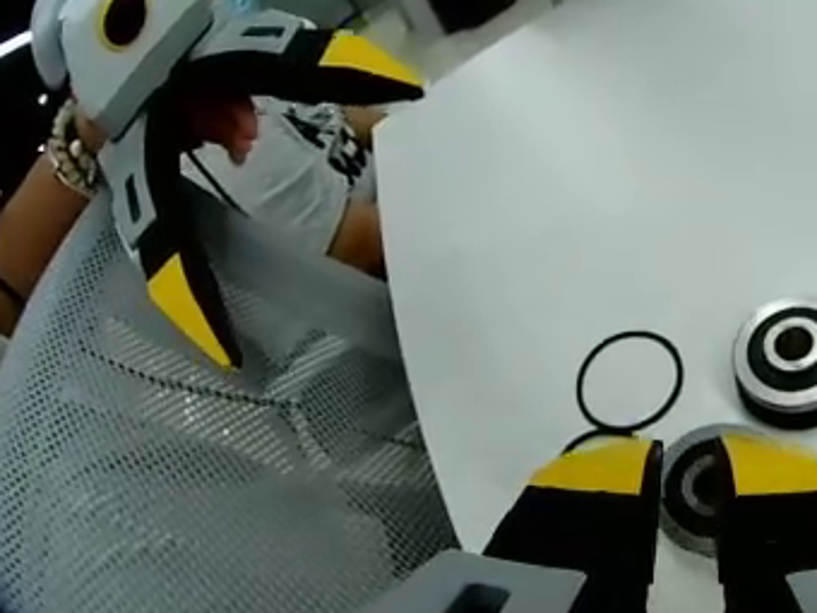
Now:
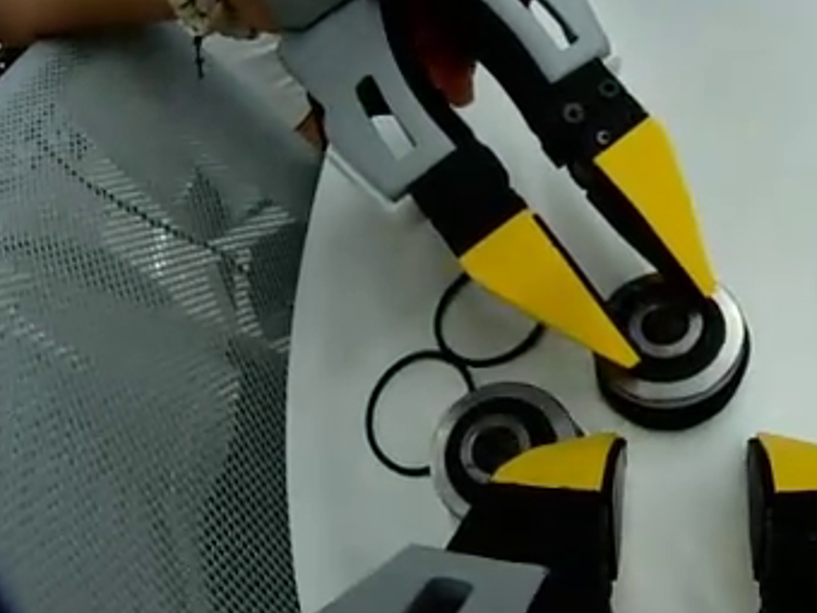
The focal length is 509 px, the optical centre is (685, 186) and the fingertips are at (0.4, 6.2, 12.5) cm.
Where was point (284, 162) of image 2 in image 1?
[337, 293]
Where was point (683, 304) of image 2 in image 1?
[803, 322]
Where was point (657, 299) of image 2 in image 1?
[781, 322]
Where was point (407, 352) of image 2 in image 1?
[563, 438]
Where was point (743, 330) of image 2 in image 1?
out of view
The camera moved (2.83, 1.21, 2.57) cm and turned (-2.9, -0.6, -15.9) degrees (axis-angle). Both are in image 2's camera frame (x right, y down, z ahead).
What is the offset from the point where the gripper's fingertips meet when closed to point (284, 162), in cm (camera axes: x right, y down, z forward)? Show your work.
Match in image 1: (337, 293)
Lens distortion: too large to triangulate
Estimated depth ≈ 22.8 cm
Right of the camera ≈ -23.3 cm
Down from the camera ≈ -1.4 cm
From the fingertips = (right, down, depth) − fingertips = (-23.3, -1.4, 22.8) − (0.4, 6.2, 12.5) = (-23.7, -7.6, 10.3) cm
Between the fingers? no
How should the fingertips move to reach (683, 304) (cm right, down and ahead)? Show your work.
Match in image 1: (803, 322)
Lens distortion: small
With the camera's turn undone = (803, 322) rotated by (2.9, 0.6, 15.9) degrees = (769, 323)
Parallax in x = 769 − 683 = 86 px
Pixels from centre = 769 − 685 = 84 px
Depth = (focal length × move right − pixels from centre × move ahead) / parallax = (509 × 2.83 − 84 × 2.57) / 86 = (1440.47 − 215.88) / 86 = 1224.59 / 86 = 14.2 cm
Right of the camera = (x − centre x) × depth / focal length = (683 − 685) × 14.2 / 509 = -0.1 cm
Down from the camera = (y − centre y) × depth / focal length = (304 − 186) × 14.2 / 509 = 3.3 cm
From the fingertips = (right, down, depth) − fingertips = (-0.1, 3.3, 14.2) − (0.4, 6.2, 12.5) = (-0.5, -2.9, 1.7) cm
Between the fingers? no
